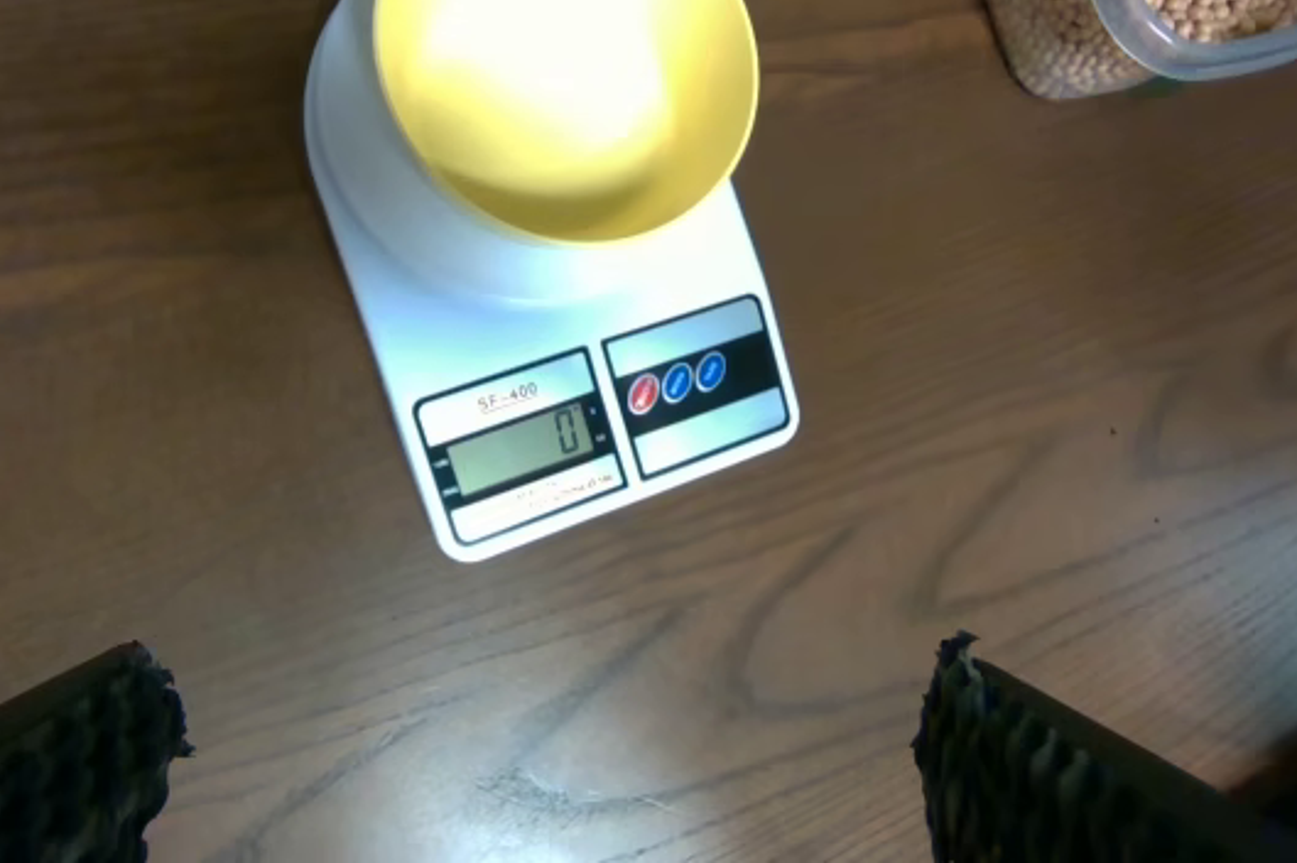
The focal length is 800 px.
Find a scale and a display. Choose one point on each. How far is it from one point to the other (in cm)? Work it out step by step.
Scale: pixel (584, 371), depth ≈ 29.4 cm
Display: pixel (545, 437), depth ≈ 29.2 cm
Gap across the image ≈ 2.8 cm
Depth gap = 29.4 - 29.2 = 0.2 cm
Straight-line distance = √(gap across the image² + depth gap²) = √(2.8² + 0.2²) = 2.8 cm
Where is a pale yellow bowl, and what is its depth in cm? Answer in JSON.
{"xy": [567, 87], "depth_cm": 27.8}
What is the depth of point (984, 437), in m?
0.357
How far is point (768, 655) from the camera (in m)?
0.326
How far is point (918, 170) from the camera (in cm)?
36.0
